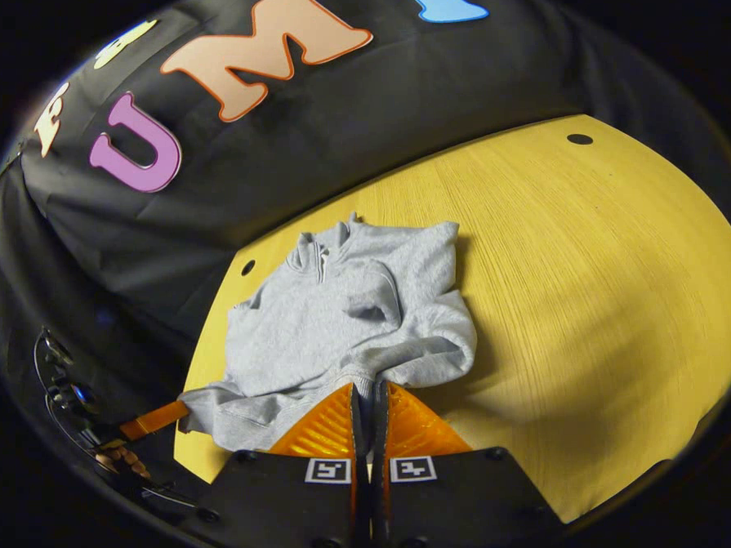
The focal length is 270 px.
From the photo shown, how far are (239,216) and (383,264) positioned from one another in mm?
455

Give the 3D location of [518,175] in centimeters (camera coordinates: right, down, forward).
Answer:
(25.7, -18.9, 35.8)

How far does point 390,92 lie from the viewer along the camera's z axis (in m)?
0.373

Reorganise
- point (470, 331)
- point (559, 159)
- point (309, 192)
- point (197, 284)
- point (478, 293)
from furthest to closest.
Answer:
point (197, 284)
point (309, 192)
point (559, 159)
point (478, 293)
point (470, 331)

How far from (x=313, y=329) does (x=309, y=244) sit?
212mm

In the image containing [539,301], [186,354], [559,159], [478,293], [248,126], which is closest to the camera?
[539,301]

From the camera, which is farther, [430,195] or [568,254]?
[430,195]

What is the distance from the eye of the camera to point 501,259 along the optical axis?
0.953 ft

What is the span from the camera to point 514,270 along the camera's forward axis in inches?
10.61

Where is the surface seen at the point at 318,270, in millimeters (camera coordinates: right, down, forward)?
(-78, -6, 425)

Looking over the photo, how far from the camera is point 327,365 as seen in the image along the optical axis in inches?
10.87

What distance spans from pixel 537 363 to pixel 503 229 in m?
0.206

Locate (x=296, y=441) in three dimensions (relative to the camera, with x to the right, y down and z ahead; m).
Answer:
(-0.028, 0.075, 0.081)

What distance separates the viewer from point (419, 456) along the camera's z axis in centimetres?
7.2

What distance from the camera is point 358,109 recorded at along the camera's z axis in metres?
0.405

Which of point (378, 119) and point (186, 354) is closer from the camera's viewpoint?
point (378, 119)

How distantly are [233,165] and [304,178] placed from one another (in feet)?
0.553

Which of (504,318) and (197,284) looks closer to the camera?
(504,318)

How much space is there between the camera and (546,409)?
161 mm

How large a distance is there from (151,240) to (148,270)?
132 millimetres

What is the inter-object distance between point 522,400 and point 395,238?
11.28 inches

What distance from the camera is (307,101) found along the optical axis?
0.384m

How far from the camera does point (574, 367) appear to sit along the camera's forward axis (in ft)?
0.553
